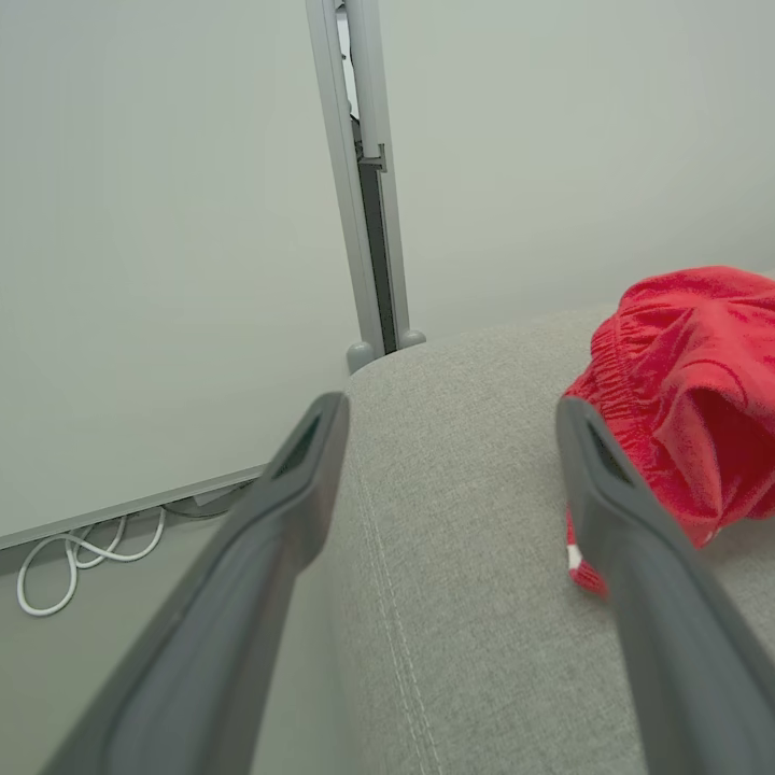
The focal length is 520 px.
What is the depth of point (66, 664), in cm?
60.5
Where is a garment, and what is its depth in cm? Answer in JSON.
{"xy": [726, 389], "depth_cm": 16.7}
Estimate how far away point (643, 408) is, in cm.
22.5
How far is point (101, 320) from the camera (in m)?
0.616
